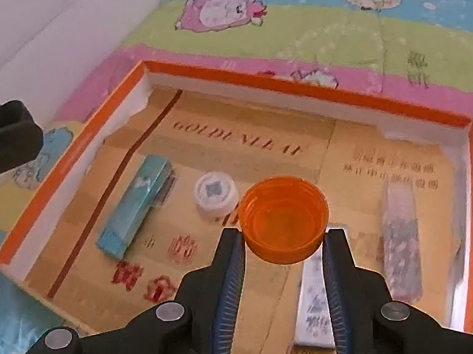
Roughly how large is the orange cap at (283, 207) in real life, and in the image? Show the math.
Actual size ~ 3.1 cm
Edges: (283, 176), (283, 264)
Size in pixels = 264 - 176 = 88 px
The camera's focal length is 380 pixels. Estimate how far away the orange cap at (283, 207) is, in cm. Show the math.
Distance = focal length * actual size / size in pixels = 380 * 3.1 / 88 = 13.4 cm
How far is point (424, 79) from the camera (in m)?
0.353
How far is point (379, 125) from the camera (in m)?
0.301
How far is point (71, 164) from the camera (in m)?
0.261
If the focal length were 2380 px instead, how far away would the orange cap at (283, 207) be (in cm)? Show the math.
Distance = focal length * actual size / size in pixels = 2380 * 3.1 / 88 = 83.8 cm
